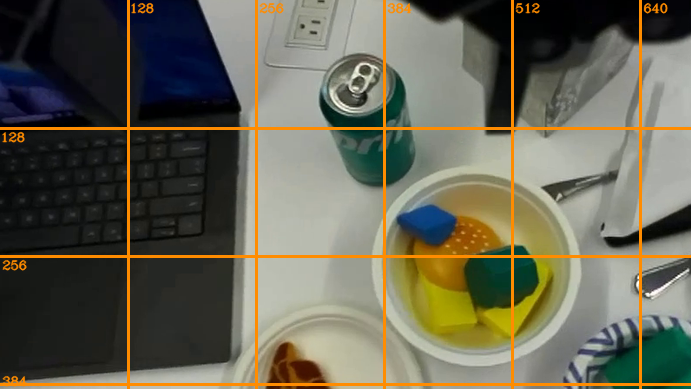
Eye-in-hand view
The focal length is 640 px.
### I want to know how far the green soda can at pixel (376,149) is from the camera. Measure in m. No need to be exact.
Roughly 0.51 m

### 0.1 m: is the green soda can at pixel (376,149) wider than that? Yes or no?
No

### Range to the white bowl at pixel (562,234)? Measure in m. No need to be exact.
Roughly 0.49 m

